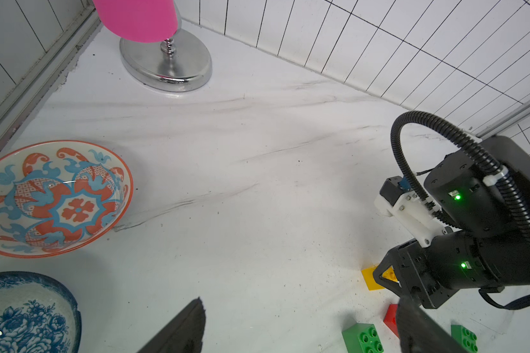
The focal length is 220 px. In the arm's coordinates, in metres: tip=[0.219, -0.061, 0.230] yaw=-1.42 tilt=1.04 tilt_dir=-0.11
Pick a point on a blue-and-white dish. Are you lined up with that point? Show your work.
Blue-and-white dish: at (42, 348)
Spot straight below the gripper: (223, 312)
Gap right in the image ≈ -0.160 m
Gap up in the image ≈ -0.027 m
Image right, in the arm's axes = (cos(yaw), sin(yaw)) = (cos(-1.42), sin(-1.42)) = (0.150, -0.989)
Image up, in the arm's axes = (-sin(yaw), cos(yaw)) = (0.989, 0.150)
Move = gap right × image right + gap up × image up = -0.160 × (0.150, -0.989) + (-0.027) × (0.989, 0.150) = (-0.051, 0.154) m
Target = tip + move = (0.219, -0.061) + (-0.051, 0.154) = (0.168, 0.093) m
Distance to move = √((-0.051)² + 0.154²) = 0.162 m
Lined up (within 0.02 m)? 0.162 ≥ 0.02, so no
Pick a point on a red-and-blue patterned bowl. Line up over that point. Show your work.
Red-and-blue patterned bowl: at (53, 194)
Spot straight below the gripper: (223, 312)
Gap right in the image ≈ -0.206 m
Gap up in the image ≈ 0.109 m
Image right, in the arm's axes = (cos(yaw), sin(yaw)) = (cos(-1.42), sin(-1.42)) = (0.150, -0.989)
Image up, in the arm's axes = (-sin(yaw), cos(yaw)) = (0.989, 0.150)
Move = gap right × image right + gap up × image up = -0.206 × (0.150, -0.989) + 0.109 × (0.989, 0.150) = (0.077, 0.220) m
Target = tip + move = (0.219, -0.061) + (0.077, 0.220) = (0.296, 0.159) m
Distance to move = √(0.077² + 0.220²) = 0.233 m
Lined up to begin with (within 0.02 m)? 0.233 ≥ 0.02, so no
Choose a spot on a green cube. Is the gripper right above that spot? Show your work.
Green cube: at (465, 337)
Spot straight below the gripper: (223, 312)
Gap right in the image ≈ 0.393 m
Gap up in the image ≈ -0.035 m
Image right, in the arm's axes = (cos(yaw), sin(yaw)) = (cos(-1.42), sin(-1.42)) = (0.150, -0.989)
Image up, in the arm's axes = (-sin(yaw), cos(yaw)) = (0.989, 0.150)
Move = gap right × image right + gap up × image up = 0.393 × (0.150, -0.989) + (-0.035) × (0.989, 0.150) = (0.024, -0.394) m
Target = tip + move = (0.219, -0.061) + (0.024, -0.394) = (0.243, -0.455) m
Distance to move = √(0.024² + (-0.394)²) = 0.395 m
Lined up (within 0.02 m)? 0.395 ≥ 0.02, so no
